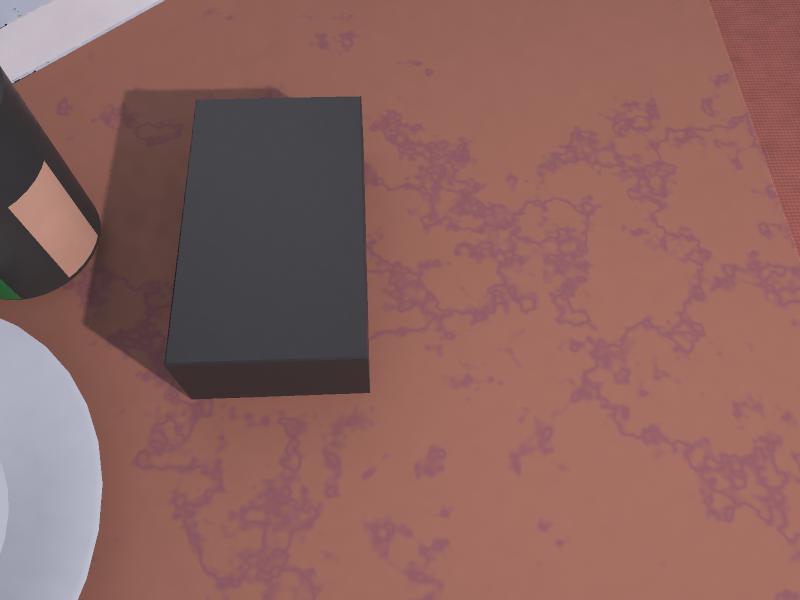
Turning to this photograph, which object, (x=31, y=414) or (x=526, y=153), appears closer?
(x=31, y=414)

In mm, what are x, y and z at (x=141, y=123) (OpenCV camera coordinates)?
(-147, -100, 382)

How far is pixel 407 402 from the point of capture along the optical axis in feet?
1.021

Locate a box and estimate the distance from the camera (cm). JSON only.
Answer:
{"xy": [272, 251], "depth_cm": 29.5}

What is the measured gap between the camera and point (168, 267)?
0.341 m

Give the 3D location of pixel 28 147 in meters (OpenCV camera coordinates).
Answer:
(-0.151, -0.062, 0.273)

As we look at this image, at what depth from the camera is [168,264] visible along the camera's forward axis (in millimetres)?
342

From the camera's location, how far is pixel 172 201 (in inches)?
14.13

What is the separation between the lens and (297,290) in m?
0.286

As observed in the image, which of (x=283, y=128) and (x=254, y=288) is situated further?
(x=283, y=128)

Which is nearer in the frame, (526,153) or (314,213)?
(314,213)

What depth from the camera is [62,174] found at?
0.993 ft

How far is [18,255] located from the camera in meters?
0.297

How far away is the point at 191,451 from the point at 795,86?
161.8 centimetres

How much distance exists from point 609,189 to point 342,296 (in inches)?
6.77

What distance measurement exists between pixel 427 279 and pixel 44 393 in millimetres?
183

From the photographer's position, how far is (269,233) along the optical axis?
0.299 metres

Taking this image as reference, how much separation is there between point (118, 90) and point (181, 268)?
16.6 cm
